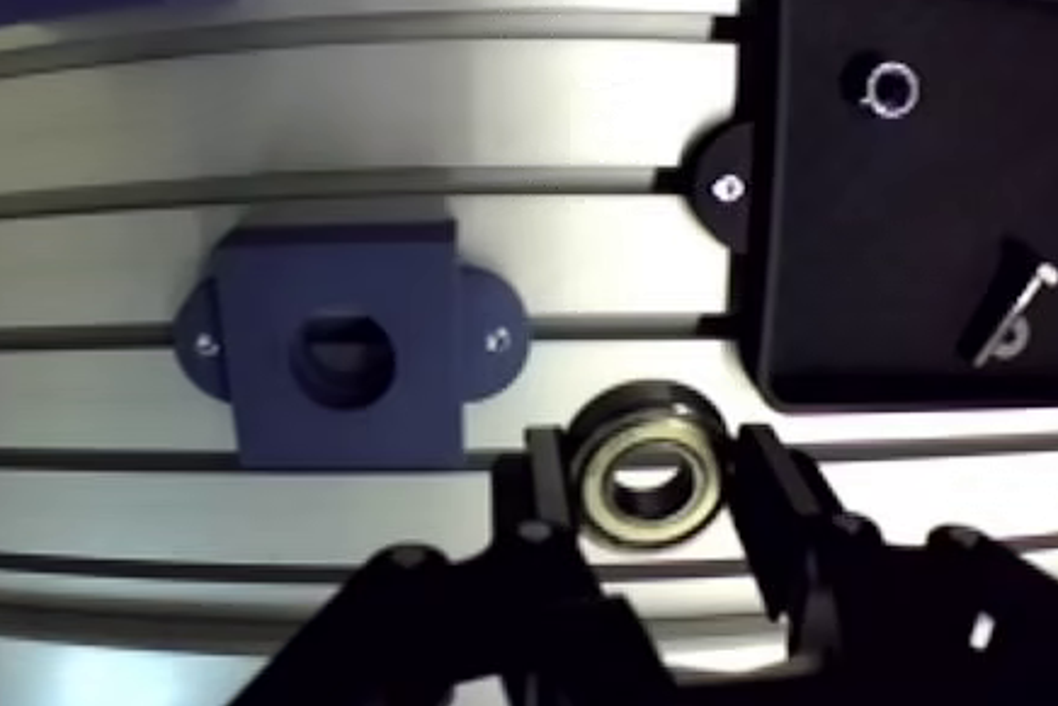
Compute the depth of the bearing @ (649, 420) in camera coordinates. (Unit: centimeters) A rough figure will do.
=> 17 cm
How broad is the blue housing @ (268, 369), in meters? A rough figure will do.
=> 0.08 m
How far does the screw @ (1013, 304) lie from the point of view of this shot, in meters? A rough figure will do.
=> 0.29 m
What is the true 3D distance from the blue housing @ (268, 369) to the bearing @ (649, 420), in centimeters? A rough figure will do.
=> 15 cm
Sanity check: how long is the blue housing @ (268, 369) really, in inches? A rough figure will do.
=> 5 in
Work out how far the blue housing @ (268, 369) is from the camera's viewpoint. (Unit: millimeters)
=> 287 mm
